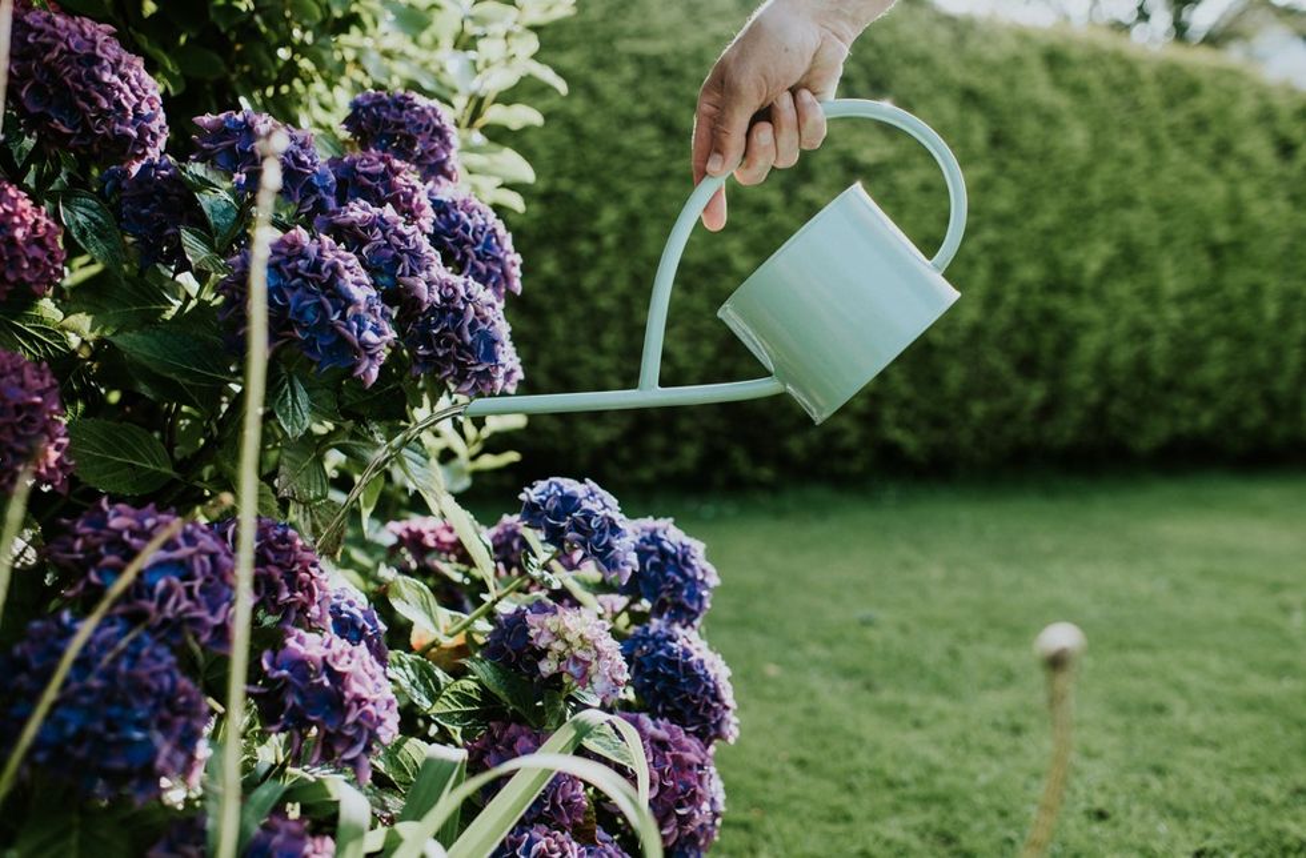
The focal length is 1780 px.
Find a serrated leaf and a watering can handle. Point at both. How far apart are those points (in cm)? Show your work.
Serrated leaf: at (117, 457), depth ≈ 122.2 cm
Watering can handle: at (716, 181), depth ≈ 131.0 cm
Difference across the image ≈ 46.0 cm
Depth difference = 131.0 − 122.2 = 8.8 cm
Distance = √(difference across the image² + depth difference²) = √(46.0² + 8.8²) = 46.8 cm
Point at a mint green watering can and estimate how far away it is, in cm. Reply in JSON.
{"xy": [802, 299], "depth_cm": 128.0}
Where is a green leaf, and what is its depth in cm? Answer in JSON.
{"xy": [179, 355], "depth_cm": 120.6}
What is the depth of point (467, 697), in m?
1.35
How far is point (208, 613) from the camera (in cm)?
105.5
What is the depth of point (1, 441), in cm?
107.9
